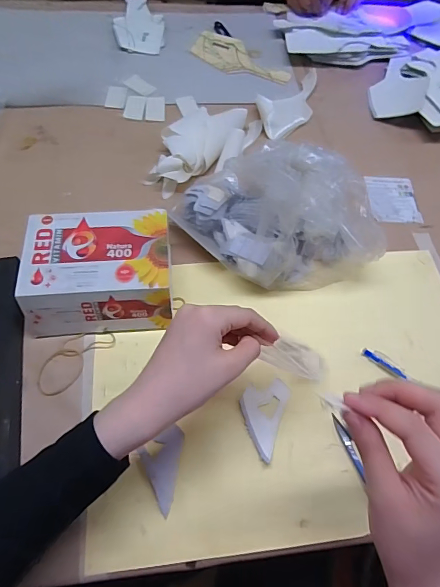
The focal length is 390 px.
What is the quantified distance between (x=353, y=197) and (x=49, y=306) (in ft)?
1.168

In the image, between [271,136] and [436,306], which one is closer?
[436,306]

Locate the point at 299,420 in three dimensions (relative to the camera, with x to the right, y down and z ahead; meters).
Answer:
(0.084, 0.133, 0.407)

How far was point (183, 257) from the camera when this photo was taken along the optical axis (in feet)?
1.646

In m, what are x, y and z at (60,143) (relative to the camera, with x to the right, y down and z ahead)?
(-0.238, -0.223, 0.576)

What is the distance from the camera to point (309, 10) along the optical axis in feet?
2.565

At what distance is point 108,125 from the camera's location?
60.1cm

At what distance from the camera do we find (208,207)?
0.472 metres

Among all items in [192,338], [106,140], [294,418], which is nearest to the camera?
[192,338]

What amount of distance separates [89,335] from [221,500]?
22.4cm

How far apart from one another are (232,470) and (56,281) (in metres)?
0.263

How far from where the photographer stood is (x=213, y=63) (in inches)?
27.66

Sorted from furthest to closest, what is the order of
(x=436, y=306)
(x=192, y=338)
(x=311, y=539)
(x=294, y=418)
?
(x=436, y=306) → (x=294, y=418) → (x=311, y=539) → (x=192, y=338)

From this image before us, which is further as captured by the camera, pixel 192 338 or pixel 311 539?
pixel 311 539

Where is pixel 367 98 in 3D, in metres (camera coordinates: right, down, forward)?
(0.260, -0.343, 0.680)

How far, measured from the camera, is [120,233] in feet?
1.424

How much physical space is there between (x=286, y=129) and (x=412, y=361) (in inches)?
15.63

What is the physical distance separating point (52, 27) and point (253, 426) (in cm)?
76.2

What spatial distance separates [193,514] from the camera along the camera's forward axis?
365 millimetres

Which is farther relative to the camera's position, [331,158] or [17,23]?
[17,23]

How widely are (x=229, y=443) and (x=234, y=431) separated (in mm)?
12

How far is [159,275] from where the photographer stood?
41.1 cm

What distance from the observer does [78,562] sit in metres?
0.337
